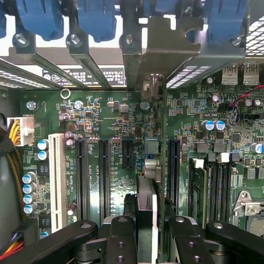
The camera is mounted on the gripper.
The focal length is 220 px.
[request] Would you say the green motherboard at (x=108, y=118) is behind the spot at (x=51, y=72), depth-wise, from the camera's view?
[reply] yes
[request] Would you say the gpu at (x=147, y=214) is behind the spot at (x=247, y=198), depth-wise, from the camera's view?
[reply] no
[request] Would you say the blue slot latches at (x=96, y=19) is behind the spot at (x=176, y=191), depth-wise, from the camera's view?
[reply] no
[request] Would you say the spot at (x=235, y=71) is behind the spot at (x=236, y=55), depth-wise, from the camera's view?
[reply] yes
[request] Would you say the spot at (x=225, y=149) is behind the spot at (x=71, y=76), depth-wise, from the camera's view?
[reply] yes
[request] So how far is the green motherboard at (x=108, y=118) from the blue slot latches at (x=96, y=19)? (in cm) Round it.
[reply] approx. 12 cm
